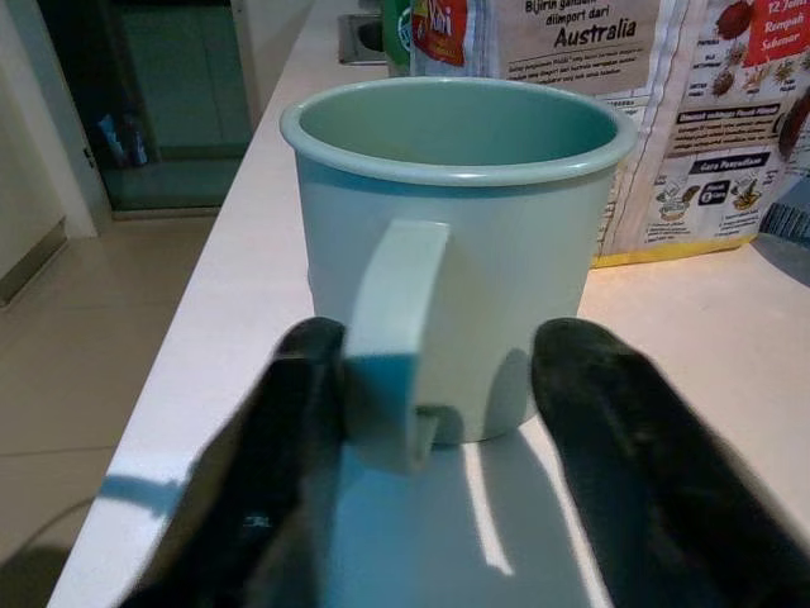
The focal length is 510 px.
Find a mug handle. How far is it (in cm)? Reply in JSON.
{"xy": [392, 431], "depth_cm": 8.9}
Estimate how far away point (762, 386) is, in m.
0.155
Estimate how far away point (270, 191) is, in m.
0.277
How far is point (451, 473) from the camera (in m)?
0.127
